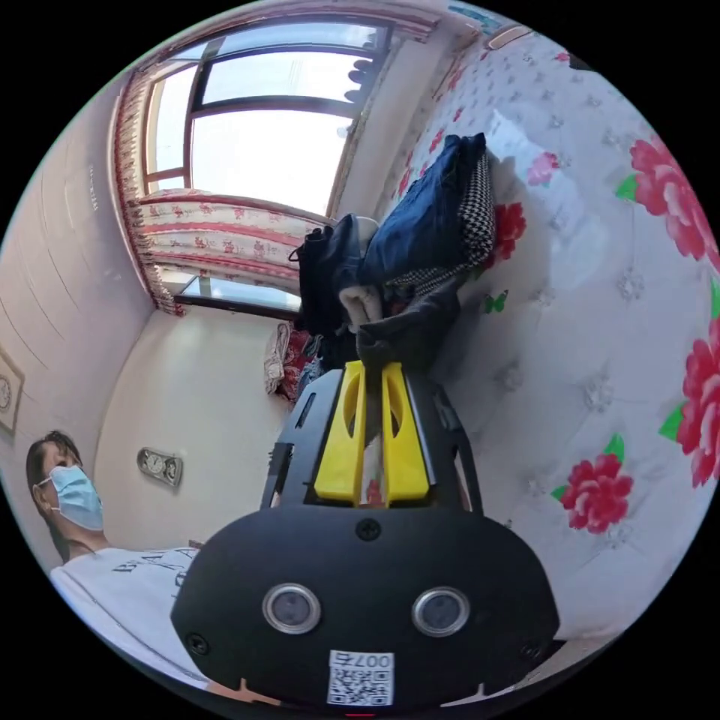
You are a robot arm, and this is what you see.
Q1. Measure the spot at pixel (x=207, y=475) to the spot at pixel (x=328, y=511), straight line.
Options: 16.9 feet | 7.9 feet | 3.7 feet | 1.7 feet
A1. 7.9 feet

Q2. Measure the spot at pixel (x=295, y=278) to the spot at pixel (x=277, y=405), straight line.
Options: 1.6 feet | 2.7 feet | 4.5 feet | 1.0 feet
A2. 4.5 feet

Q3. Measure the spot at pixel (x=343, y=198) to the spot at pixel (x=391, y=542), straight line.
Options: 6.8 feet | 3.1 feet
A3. 6.8 feet

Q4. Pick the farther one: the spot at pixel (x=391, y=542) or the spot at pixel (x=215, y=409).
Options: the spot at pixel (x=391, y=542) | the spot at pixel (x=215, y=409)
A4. the spot at pixel (x=215, y=409)

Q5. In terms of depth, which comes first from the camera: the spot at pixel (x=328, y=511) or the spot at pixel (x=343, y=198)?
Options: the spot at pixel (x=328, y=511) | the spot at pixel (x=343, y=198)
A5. the spot at pixel (x=328, y=511)

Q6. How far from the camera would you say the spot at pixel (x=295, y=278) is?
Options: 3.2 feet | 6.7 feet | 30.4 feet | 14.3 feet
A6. 6.7 feet

